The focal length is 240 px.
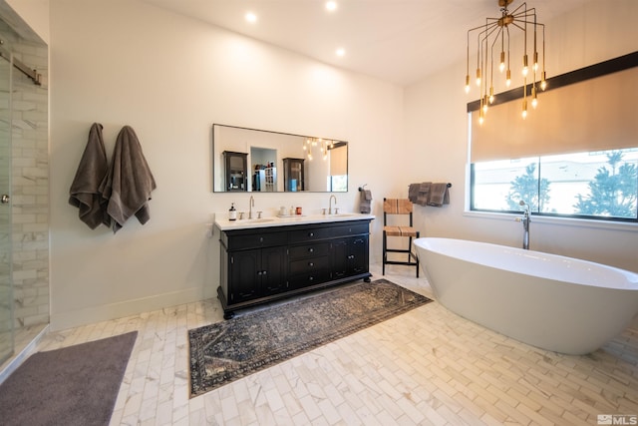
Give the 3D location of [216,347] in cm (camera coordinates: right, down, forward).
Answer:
(-79, 105, 185)

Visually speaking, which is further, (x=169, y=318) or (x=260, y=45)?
(x=260, y=45)

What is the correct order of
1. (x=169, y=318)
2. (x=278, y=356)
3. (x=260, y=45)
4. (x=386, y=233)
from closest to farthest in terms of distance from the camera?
(x=278, y=356), (x=169, y=318), (x=260, y=45), (x=386, y=233)

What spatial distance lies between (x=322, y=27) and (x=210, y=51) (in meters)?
1.24

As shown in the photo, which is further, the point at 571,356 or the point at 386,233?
the point at 386,233

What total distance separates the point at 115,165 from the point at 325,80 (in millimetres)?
2665

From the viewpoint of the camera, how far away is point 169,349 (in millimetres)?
1829

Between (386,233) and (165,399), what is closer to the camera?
(165,399)

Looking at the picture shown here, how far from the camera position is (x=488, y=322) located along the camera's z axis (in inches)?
82.8

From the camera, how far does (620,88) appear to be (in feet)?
6.88

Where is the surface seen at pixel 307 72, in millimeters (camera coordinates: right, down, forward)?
(-153, -1872, 3160)

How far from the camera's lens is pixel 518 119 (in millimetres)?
2732

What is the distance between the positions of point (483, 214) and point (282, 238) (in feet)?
8.57

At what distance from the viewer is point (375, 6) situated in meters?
2.32

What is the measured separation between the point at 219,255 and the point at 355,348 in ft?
5.67

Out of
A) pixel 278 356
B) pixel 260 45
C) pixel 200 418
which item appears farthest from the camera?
pixel 260 45

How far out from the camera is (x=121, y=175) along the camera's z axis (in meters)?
2.10

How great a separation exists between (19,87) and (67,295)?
5.72 feet

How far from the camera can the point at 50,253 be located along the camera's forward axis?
203 centimetres

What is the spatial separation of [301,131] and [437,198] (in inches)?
84.3

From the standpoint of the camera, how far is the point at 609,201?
228 cm

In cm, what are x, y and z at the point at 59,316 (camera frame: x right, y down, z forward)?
(-226, 90, 207)

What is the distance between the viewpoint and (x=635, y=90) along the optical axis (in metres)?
2.03
